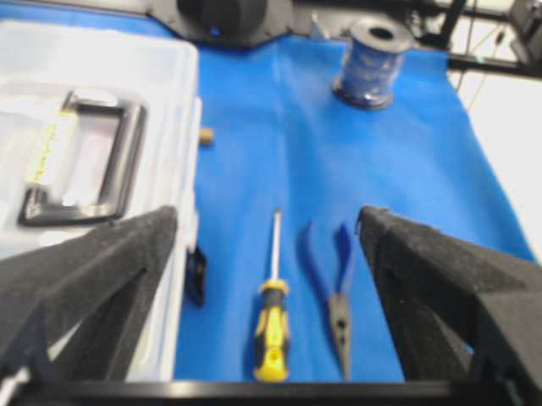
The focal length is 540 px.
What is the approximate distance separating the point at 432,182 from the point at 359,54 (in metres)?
0.167

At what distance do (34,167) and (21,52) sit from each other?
0.120 meters

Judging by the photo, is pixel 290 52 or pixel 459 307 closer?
pixel 459 307

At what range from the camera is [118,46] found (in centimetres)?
42.4

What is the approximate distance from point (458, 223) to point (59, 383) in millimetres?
489

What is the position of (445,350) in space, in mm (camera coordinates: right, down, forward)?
(43, 35, 126)

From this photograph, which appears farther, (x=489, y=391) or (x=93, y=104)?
(x=93, y=104)

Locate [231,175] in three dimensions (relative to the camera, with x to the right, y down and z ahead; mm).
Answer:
(-29, -24, 533)

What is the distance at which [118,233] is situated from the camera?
132 mm

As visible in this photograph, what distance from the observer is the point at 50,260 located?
10.9cm

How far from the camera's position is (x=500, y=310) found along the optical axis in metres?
0.089

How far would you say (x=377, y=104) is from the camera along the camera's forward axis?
63.8 centimetres

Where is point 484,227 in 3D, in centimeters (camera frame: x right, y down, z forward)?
(22.0, 2.7, 53.0)

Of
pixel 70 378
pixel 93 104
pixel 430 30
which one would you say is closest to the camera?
pixel 70 378

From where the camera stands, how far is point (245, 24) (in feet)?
2.247

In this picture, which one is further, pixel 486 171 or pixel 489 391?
pixel 486 171

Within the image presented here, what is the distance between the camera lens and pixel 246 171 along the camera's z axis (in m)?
0.541

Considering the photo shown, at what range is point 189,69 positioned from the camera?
1.390ft

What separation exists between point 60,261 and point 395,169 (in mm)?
499

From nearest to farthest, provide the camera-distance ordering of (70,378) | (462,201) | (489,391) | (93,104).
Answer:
1. (489,391)
2. (70,378)
3. (93,104)
4. (462,201)

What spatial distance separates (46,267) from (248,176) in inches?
17.11

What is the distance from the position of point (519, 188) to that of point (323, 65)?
0.278 metres

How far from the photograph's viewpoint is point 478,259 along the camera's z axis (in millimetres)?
110
